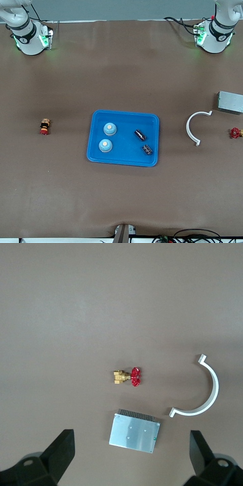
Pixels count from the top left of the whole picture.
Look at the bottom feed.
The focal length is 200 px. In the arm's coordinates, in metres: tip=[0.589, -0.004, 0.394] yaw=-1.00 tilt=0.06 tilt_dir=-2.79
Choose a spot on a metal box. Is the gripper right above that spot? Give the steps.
Metal box: at (133, 431)
Going straight down, the gripper lands at: (142, 368)
Error right in the image ≈ -0.027 m
Error up in the image ≈ -0.177 m
Image right, in the arm's axes = (cos(yaw), sin(yaw)) = (cos(-1.00), sin(-1.00)) = (0.540, -0.841)
Image up, in the arm's axes = (-sin(yaw), cos(yaw)) = (0.841, 0.540)
Move = error right × image right + error up × image up = -0.027 × (0.540, -0.841) + (-0.177) × (0.841, 0.540) = (-0.163, -0.073) m
Target = tip + move = (0.589, -0.004) + (-0.163, -0.073) = (0.426, -0.077) m
Length of the move = √((-0.163)² + (-0.073)²) = 0.179 m
Lined up (within 0.02 m)? 0.179 ≥ 0.02, so no
